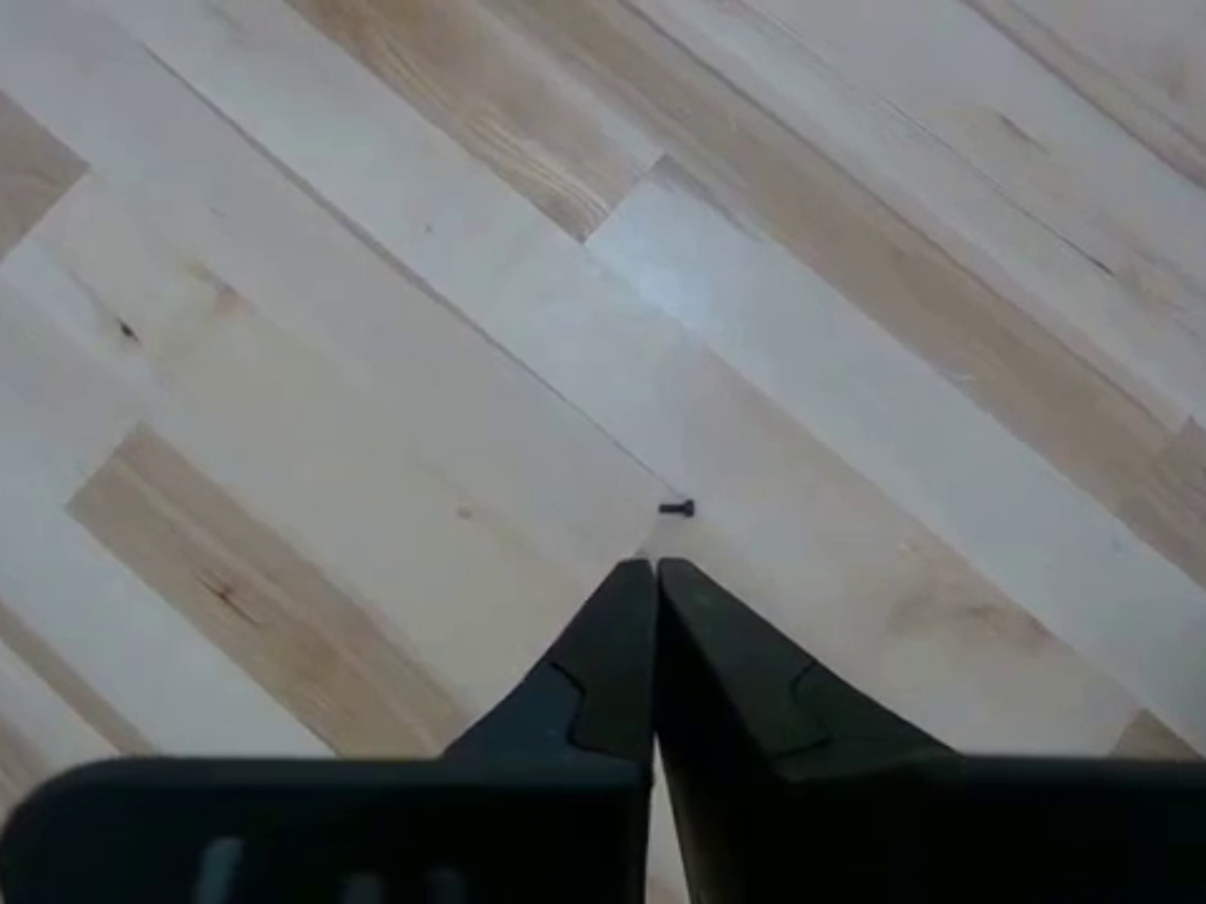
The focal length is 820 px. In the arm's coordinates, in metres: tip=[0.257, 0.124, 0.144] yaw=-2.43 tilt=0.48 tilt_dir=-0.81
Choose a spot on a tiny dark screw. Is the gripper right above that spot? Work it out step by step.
Tiny dark screw: at (672, 508)
Spot straight below the gripper: (627, 573)
Error right in the picture ≈ 0.014 m
Error up in the picture ≈ 0.021 m
Picture right, in the arm's axes = (cos(yaw), sin(yaw)) = (cos(-2.43), sin(-2.43)) = (-0.757, -0.653)
Picture up, in the arm's axes = (-sin(yaw), cos(yaw)) = (0.653, -0.757)
Move = error right × picture right + error up × picture up = 0.014 × (-0.757, -0.653) + 0.021 × (0.653, -0.757) = (0.003, -0.025) m
New position = tip + move = (0.257, 0.124) + (0.003, -0.025) = (0.260, 0.099) m
Distance to move = √(0.003² + (-0.025)²) = 0.025 m
Lined up (within 0.02 m)? 0.025 ≥ 0.02, so no
